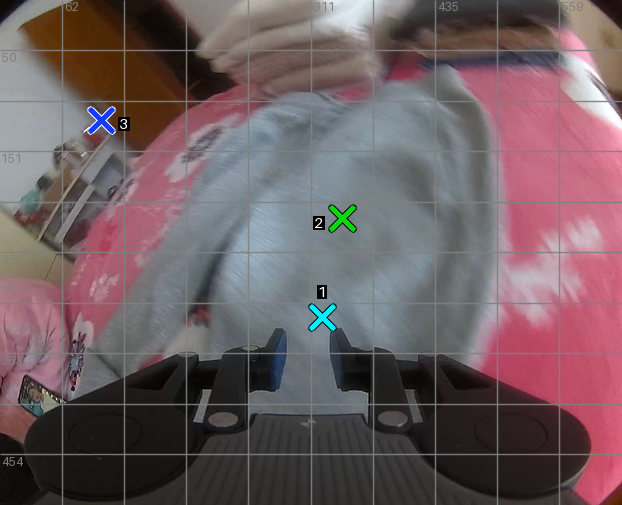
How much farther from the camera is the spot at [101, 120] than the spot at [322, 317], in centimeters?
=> Around 129.6 centimetres
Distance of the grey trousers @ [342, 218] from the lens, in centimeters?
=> Around 23.9 centimetres
